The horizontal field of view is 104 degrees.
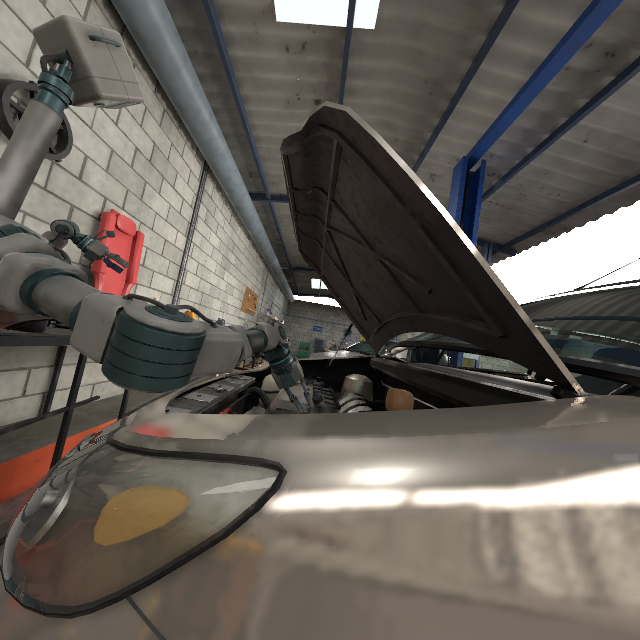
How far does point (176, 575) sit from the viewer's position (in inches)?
10.13

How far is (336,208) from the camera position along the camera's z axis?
87.3 cm

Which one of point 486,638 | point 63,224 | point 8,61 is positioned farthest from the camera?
point 8,61

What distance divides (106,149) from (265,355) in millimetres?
2442

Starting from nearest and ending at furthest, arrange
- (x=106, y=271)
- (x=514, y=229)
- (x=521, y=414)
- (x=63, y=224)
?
(x=521, y=414) → (x=63, y=224) → (x=106, y=271) → (x=514, y=229)

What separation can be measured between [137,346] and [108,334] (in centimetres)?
5.2

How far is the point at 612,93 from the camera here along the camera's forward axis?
198.6cm

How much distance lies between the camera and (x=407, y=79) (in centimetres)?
241.2

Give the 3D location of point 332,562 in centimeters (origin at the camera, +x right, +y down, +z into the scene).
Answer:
(1.2, 23.8, 24.4)

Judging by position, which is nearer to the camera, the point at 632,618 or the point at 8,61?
the point at 632,618

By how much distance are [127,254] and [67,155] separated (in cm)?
78.3

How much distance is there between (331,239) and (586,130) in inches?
123.63

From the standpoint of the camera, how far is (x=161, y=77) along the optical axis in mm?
2137

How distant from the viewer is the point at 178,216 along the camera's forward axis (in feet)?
9.653

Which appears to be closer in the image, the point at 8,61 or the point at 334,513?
the point at 334,513

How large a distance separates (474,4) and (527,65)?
658mm

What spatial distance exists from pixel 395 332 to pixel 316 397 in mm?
567

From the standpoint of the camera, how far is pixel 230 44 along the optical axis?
87.46 inches

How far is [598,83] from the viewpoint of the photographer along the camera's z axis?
6.671ft

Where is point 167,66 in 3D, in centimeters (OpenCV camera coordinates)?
(-126.0, -209.5, 205.0)

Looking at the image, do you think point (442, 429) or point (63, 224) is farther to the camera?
point (63, 224)

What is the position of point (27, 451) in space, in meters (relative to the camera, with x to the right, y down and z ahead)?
(-1.595, 0.717, 1.353)

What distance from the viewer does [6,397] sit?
5.104 feet
